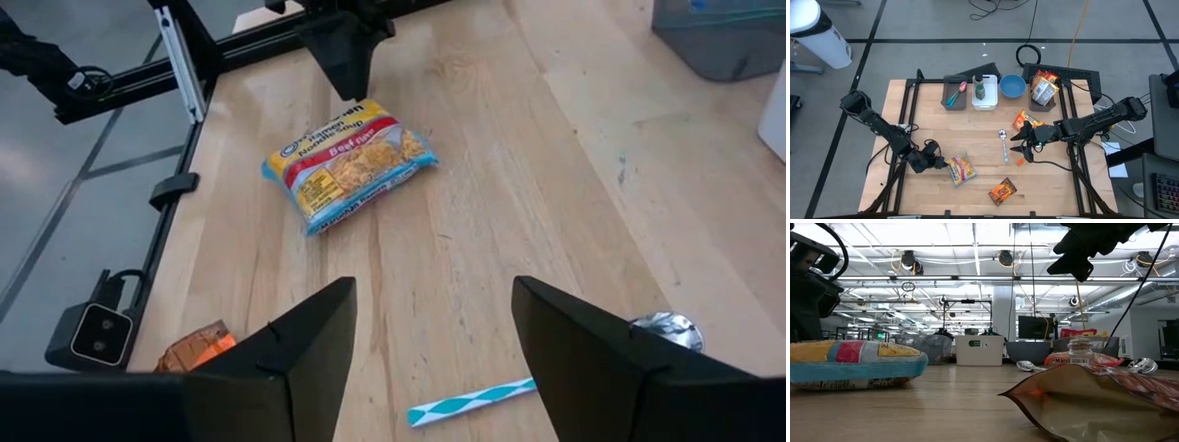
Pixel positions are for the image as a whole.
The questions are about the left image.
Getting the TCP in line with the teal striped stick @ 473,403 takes 3.7 cm to the right and 13.2 cm down.
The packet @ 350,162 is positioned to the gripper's left.
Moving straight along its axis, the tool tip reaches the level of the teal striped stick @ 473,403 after 9.2 cm.
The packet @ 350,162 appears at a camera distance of 35.1 cm.
